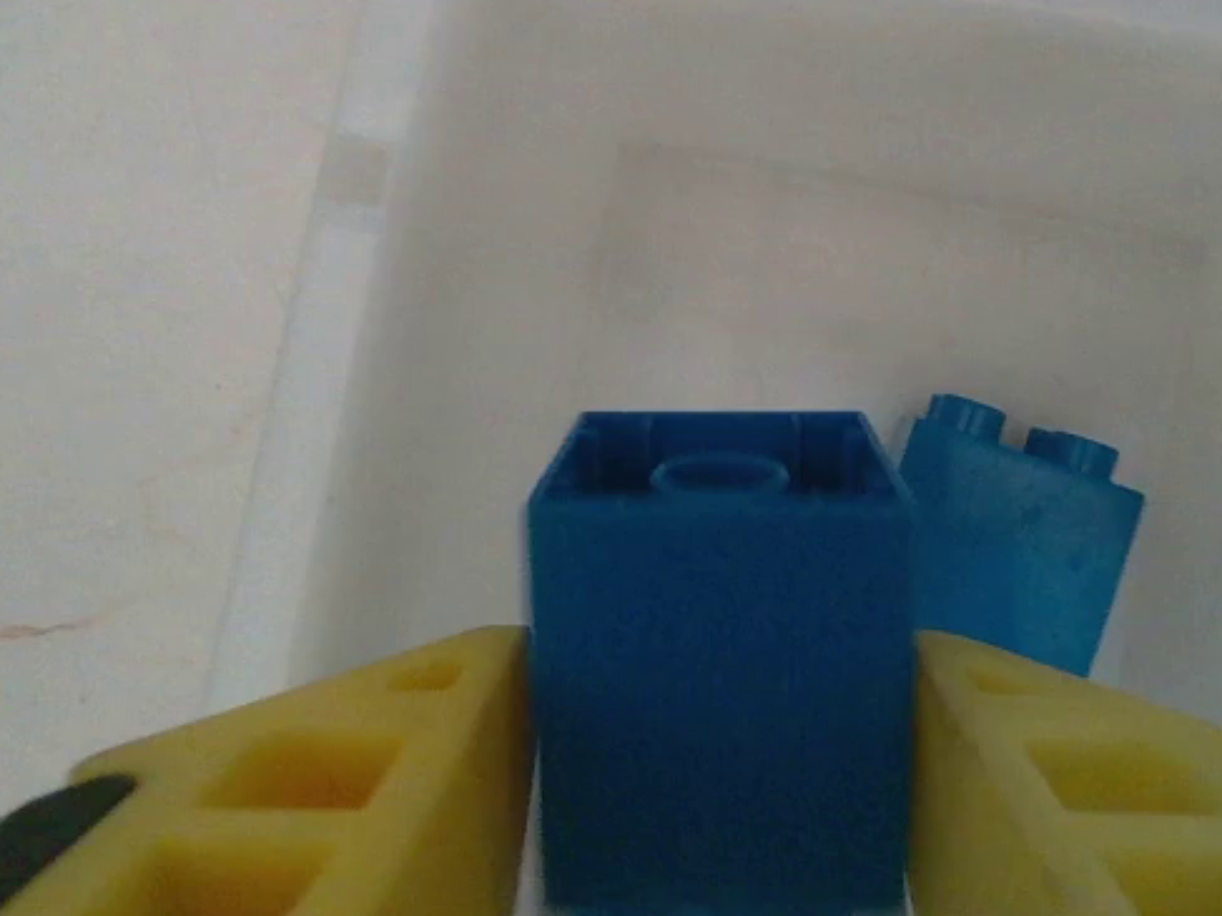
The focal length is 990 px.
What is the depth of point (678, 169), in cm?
17.2
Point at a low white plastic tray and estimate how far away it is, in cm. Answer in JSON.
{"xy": [676, 146], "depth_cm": 17.0}
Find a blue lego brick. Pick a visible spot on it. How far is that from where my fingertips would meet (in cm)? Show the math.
Where the fingertips would meet: pixel (717, 676), depth ≈ 9.4 cm
Blue lego brick: pixel (721, 598), depth ≈ 8.0 cm
Ahead = object depth - fingertip depth = 8.0 - 9.4 = -1.4 cm
Right of the fingertips ≈ 0.0 cm
Down from the fingertips ≈ -1.1 cm
Distance = √(ahead² + right² + down²) = √((-1.4)² + 0.0² + (-1.1)²) = 1.8 cm
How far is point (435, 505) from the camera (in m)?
0.122
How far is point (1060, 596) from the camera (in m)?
0.130
